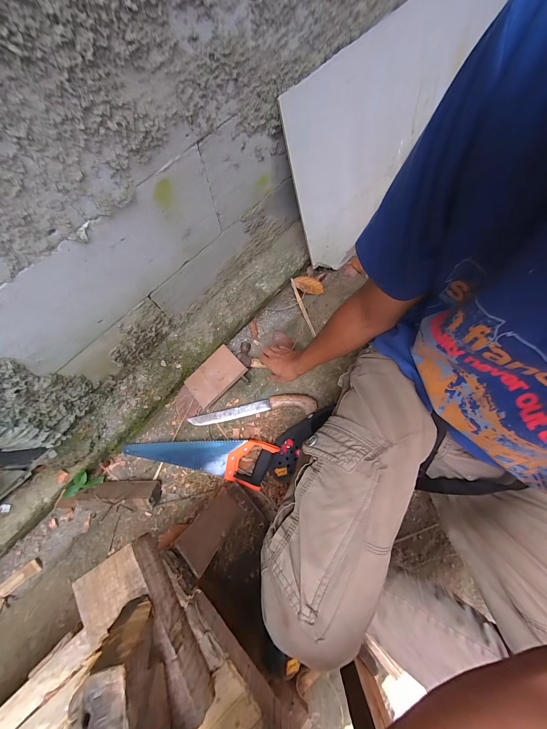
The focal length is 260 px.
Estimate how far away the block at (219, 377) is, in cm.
76.4
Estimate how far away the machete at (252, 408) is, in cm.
75.0
